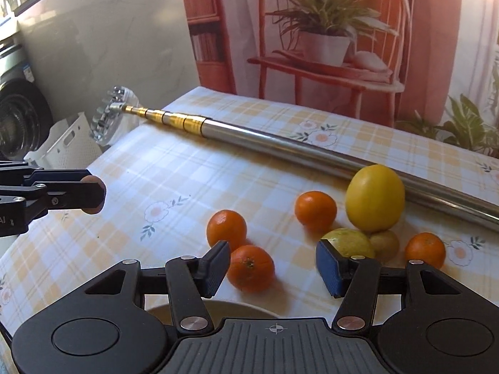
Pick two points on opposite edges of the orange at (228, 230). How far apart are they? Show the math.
Real size ~ 3.5 cm
Edges: (206, 227), (246, 233)
Size in pixels = sqrt((246 - 206)**2 + (233 - 227)**2) = 40 px
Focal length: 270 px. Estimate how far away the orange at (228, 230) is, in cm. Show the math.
Depth = focal length * real size / size in pixels = 270 * 3.5 / 40 = 23.6 cm
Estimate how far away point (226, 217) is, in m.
0.23
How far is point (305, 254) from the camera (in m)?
0.23
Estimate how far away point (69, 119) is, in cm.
97.7
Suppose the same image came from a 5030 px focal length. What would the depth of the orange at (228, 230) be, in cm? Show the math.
Depth = focal length * real size / size in pixels = 5030 * 3.5 / 40 = 440.1 cm
